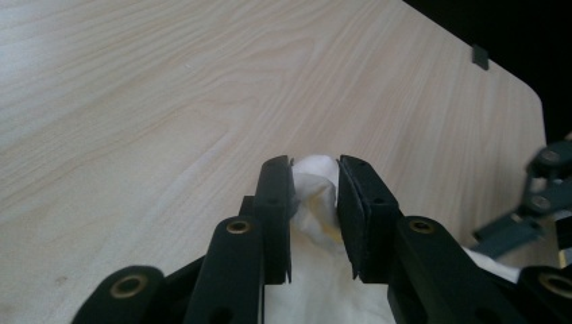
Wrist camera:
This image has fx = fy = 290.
- Range to point (360, 151)? Tell me briefly.
- 194 mm from the camera.
- What's the camera depth reading for point (243, 70)? Answer in a sentence.
- Its depth is about 197 mm.
- Between point (54, 158) and point (23, 33), which is at greater depth? Answer in a sentence.
- Point (23, 33) sits farther back.
